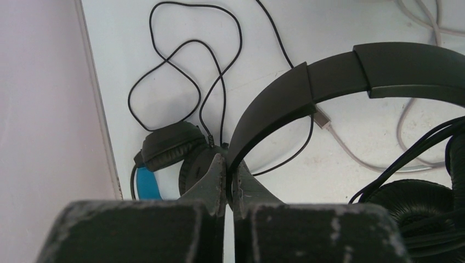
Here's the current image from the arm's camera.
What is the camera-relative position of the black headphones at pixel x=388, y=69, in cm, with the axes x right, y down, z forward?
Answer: (4.8, -2.0, 7.3)
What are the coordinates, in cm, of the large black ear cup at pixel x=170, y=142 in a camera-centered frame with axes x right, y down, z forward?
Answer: (-9.0, 1.5, 33.3)
